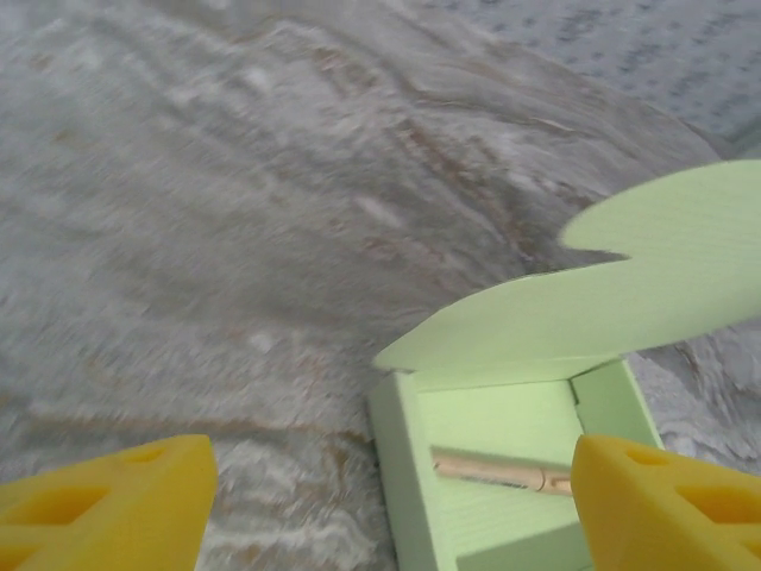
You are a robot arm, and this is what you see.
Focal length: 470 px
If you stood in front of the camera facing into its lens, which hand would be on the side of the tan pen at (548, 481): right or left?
left
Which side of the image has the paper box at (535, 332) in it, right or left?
right
